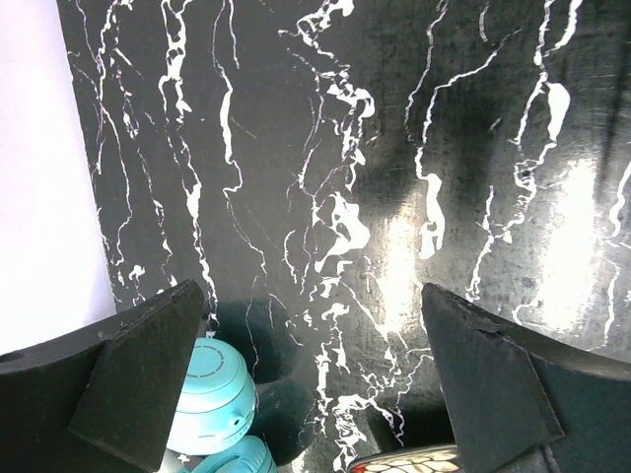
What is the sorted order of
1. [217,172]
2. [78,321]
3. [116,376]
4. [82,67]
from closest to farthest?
[116,376]
[217,172]
[82,67]
[78,321]

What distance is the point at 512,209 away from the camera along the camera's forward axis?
0.697 ft

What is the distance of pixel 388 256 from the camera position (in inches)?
9.79

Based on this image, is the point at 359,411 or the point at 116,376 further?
the point at 359,411

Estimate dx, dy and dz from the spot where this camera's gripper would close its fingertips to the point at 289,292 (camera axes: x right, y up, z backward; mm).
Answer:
(-19, -20, -138)

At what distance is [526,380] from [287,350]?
9.61 inches

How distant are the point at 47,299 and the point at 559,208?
1.306ft

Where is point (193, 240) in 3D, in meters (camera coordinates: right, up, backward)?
(-0.099, -0.001, -0.309)

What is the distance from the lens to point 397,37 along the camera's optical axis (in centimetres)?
21.0

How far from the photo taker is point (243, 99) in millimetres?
256

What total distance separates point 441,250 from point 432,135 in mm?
69

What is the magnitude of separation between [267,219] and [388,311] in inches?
4.19

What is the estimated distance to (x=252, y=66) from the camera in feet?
0.810

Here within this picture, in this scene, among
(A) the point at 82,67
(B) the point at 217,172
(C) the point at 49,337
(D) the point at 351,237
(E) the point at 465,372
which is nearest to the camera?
(E) the point at 465,372

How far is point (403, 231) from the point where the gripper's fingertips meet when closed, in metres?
0.110

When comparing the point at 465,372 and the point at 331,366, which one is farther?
the point at 331,366

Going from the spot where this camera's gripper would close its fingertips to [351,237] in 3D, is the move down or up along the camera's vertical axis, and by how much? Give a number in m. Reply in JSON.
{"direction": "up", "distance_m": 0.021}

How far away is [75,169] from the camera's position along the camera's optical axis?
335 mm

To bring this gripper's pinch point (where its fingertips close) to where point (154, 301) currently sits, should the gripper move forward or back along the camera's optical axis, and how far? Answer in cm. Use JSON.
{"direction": "back", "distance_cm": 3.3}

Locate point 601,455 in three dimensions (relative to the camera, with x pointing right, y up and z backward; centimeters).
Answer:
(4.5, -3.4, -6.1)

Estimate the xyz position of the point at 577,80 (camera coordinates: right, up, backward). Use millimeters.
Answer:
(127, 78, -185)

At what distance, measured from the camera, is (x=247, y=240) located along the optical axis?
0.288m

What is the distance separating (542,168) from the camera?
20.1 centimetres

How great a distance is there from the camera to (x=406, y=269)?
0.809 feet

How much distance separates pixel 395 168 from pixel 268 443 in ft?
0.887

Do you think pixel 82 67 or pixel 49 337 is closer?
pixel 82 67

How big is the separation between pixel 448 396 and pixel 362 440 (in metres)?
0.212
